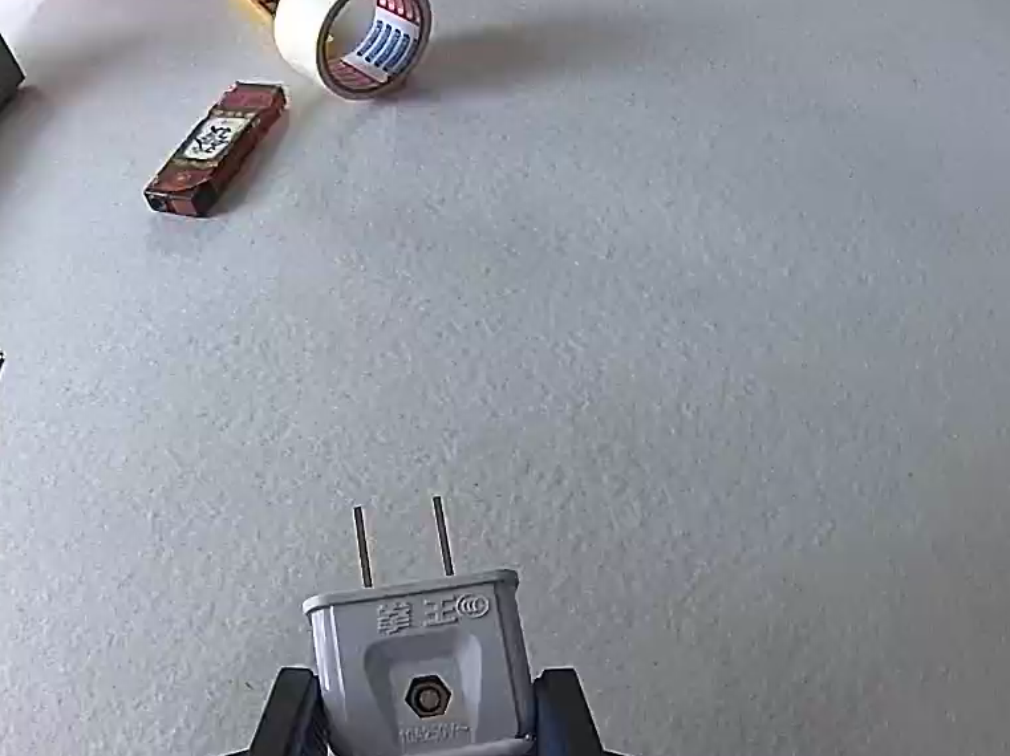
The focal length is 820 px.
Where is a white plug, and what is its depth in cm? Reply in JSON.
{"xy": [422, 667], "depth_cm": 11.5}
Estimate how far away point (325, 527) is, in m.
0.205
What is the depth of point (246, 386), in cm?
22.9
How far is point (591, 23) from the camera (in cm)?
29.8
